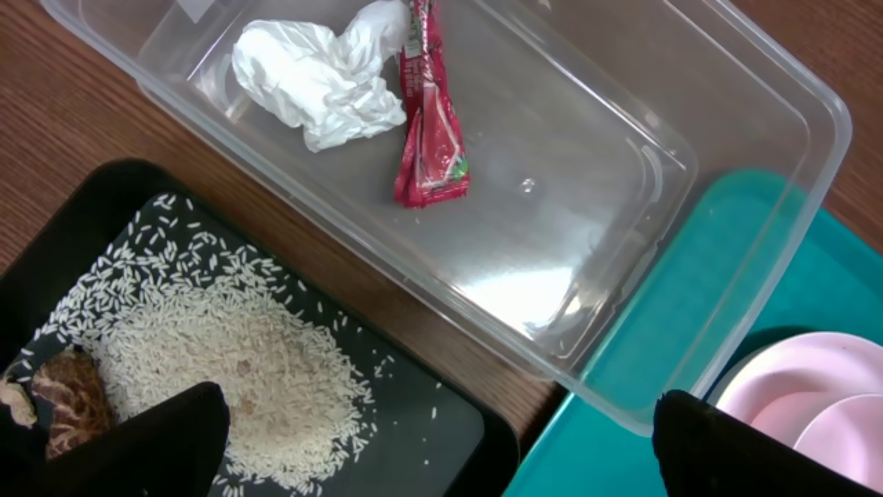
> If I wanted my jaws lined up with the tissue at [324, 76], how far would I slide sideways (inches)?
left by 2.3 in
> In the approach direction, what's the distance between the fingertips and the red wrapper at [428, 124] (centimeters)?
18.3 cm
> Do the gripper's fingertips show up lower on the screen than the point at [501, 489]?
nope
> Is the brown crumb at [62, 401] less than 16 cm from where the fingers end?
nope
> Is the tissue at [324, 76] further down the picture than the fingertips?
nope
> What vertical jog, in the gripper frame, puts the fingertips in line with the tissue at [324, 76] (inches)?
up by 2.0 in
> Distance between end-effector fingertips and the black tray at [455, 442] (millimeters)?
202 mm
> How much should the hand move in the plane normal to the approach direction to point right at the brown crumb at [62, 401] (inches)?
left by 7.6 in, then down by 3.8 in
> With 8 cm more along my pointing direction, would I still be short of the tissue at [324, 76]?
yep
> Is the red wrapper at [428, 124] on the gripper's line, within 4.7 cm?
yep
